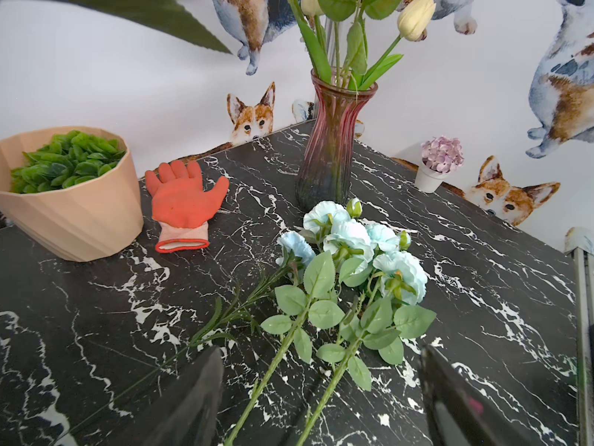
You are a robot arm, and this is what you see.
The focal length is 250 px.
Prompt: To tow the pale blue frilly bloom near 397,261 further from the centre of the photo, which side of it should the rope be tied to, right or left?
Response: right

Prompt: Splitting the image down the middle and listing items per half, on which half's list, right or left, does the tan pot near 83,220 not appear?
Response: right

Prompt: Turn this photo upside down. Is the gripper then to the left or right of the pale blue frilly bloom?
Response: right

Prompt: If one sentence says the orange-red glove is not left of centre and another says the orange-red glove is not right of centre, which sentence is correct, the first or the second?
Response: the second

